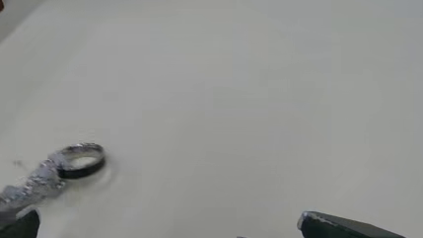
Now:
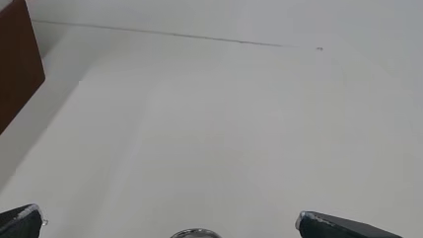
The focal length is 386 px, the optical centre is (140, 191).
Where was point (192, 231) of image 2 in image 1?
[85, 147]
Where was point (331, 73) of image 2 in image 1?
[280, 8]
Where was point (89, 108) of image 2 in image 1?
[34, 37]
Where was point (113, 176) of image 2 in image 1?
[36, 98]
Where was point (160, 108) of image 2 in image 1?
[99, 38]
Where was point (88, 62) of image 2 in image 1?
out of view
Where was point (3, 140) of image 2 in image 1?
out of view
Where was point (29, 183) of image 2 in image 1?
out of view
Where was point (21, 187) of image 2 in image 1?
out of view
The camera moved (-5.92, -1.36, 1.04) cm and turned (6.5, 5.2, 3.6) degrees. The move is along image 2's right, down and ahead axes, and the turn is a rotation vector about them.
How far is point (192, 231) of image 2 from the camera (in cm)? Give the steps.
In image 1: (85, 147)
Lens distortion: small
With the camera's turn undone = (85, 147) rotated by (-6.5, -5.2, -3.6) degrees = (48, 195)
Disparity in x = 48 − 192 = -144 px
Pixels from centre = 48 − 140 = -92 px
Depth = (focal length × move right − pixels from centre × move ahead) ÷ disparity = (386 × (-5.92) − (-92) × 1.04) ÷ (-144) = (-2285.12 − (-95.68)) ÷ (-144) = -2189.44 ÷ (-144) = 15.2 cm
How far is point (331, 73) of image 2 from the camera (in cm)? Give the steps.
In image 1: (280, 8)
Lens distortion: small
With the camera's turn undone = (280, 8) rotated by (-6.5, -5.2, -3.6) degrees = (227, 56)
Disparity in x = 227 − 331 = -104 px
Pixels from centre = 227 − 140 = 87 px
Depth = (focal length × move right − pixels from centre × move ahead) ÷ disparity = (386 × (-5.92) − 87 × 1.04) ÷ (-104) = (-2285.12 − 90.48) ÷ (-104) = -2375.6 ÷ (-104) = 22.8 cm
